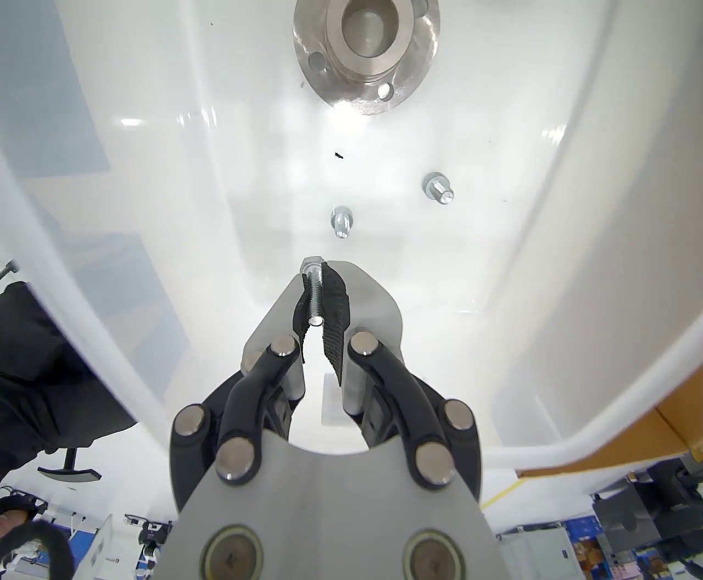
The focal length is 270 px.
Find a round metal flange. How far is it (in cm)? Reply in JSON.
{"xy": [364, 55], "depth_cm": 9.0}
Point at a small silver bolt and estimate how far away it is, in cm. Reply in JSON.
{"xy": [342, 220], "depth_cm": 14.5}
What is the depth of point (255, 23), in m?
0.100
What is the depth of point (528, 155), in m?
0.126
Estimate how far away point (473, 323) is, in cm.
19.9
